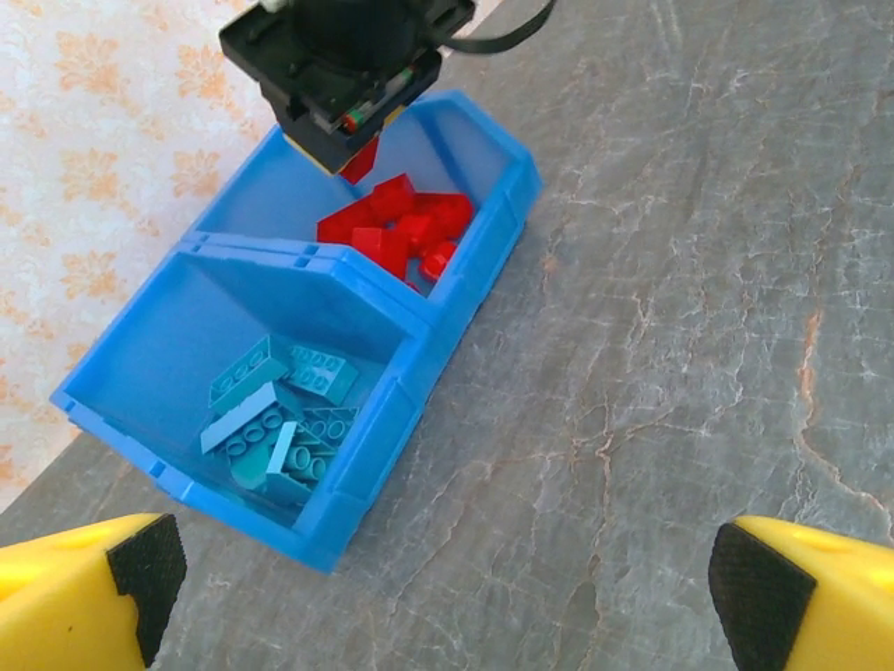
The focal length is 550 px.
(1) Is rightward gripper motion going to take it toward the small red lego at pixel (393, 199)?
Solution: No.
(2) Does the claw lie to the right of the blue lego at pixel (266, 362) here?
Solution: Yes.
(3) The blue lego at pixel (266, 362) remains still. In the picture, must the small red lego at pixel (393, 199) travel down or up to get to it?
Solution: down
